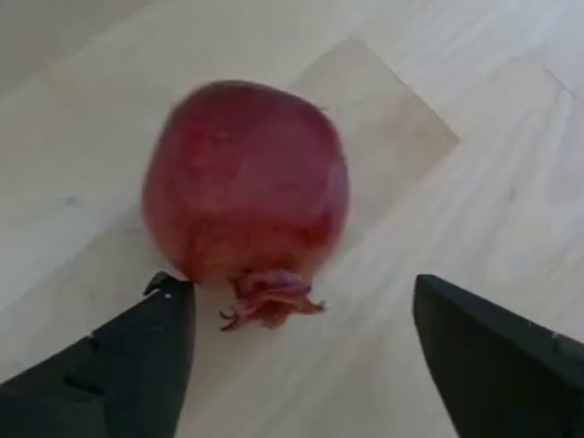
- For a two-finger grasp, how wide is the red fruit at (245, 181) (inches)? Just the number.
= 1.8
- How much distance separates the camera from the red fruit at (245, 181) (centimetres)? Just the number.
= 9.5
